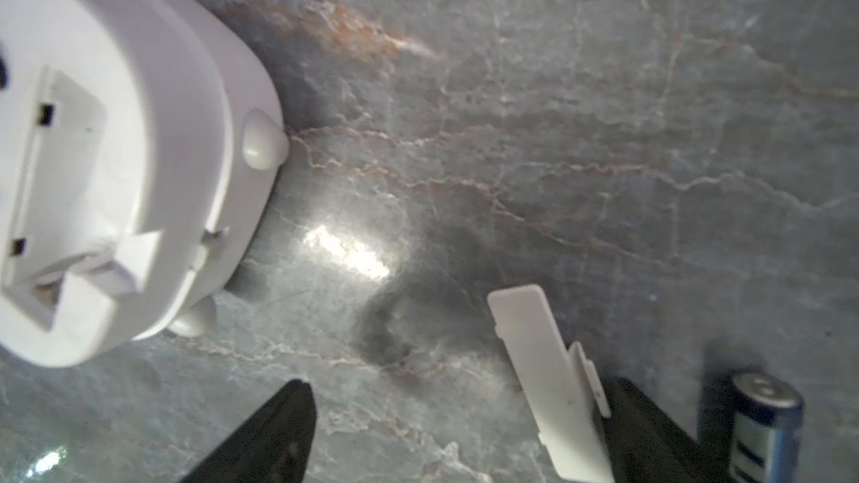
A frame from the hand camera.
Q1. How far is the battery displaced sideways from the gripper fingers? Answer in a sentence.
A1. Compared with the fingertips, the battery sits off to the side by 0.07 m to the right.

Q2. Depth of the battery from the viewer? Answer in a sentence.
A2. The distance from the camera to the battery is 0.08 m.

